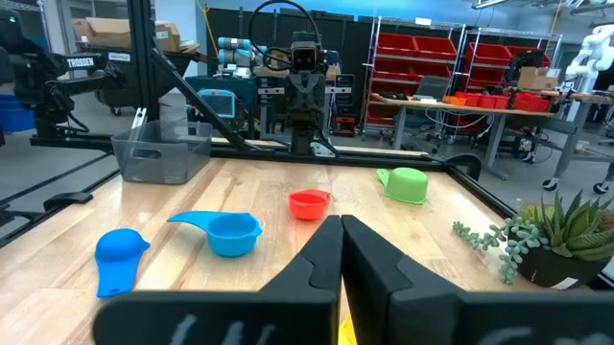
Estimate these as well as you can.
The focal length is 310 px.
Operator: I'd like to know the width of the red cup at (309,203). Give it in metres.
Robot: about 0.060 metres
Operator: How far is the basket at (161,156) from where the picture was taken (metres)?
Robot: about 0.549 metres
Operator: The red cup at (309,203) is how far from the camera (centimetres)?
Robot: about 50.2 centimetres
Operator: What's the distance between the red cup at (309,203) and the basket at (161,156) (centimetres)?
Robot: about 27.8 centimetres
